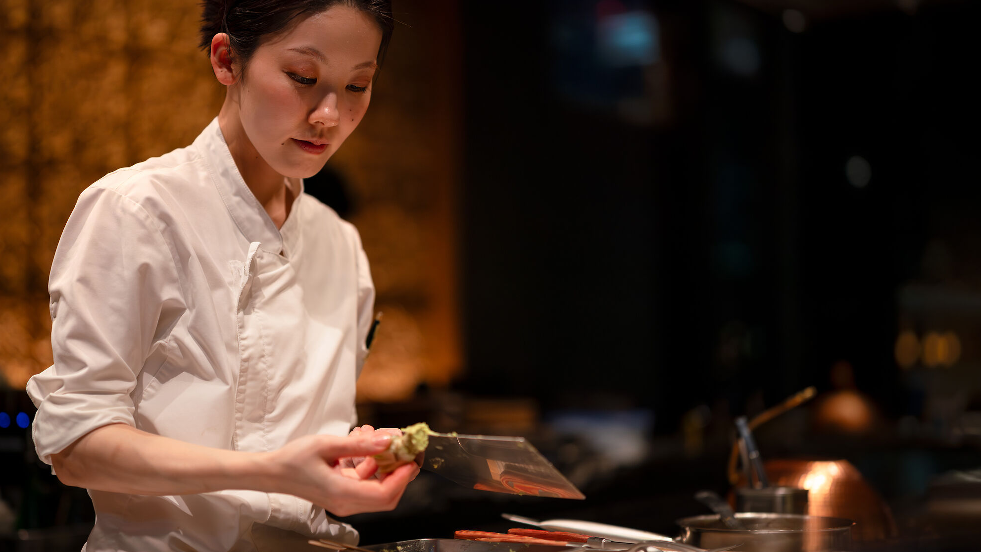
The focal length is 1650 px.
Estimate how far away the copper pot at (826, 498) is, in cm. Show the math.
Edges: (785, 459), (882, 540)
Actual size ≈ 15.3 cm
Size in the image = √((882 − 785)² + (540 − 459)²) = 126 px
Depth = focal length × actual size / size in the image = 1650 × 15.3 / 126 = 200.4 cm
